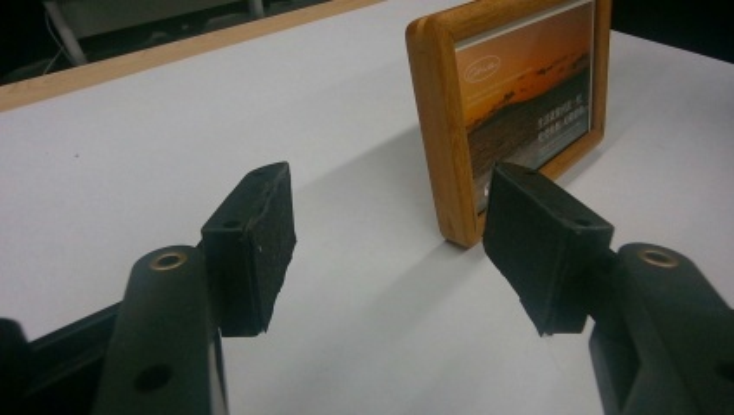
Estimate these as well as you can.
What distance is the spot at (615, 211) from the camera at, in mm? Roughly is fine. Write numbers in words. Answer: Two hundred forty-eight millimetres.
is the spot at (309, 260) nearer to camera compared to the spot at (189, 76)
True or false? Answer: True.
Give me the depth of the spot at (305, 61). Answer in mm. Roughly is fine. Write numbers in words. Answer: Three hundred eighty millimetres.
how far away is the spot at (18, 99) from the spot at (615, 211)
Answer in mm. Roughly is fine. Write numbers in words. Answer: Four hundred seventy-three millimetres.
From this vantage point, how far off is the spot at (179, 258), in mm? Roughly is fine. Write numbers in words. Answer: Seventy-six millimetres.
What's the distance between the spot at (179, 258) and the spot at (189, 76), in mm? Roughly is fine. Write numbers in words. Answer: Three hundred twenty-nine millimetres.
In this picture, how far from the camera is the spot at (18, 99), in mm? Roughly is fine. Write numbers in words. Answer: Three hundred fifteen millimetres.
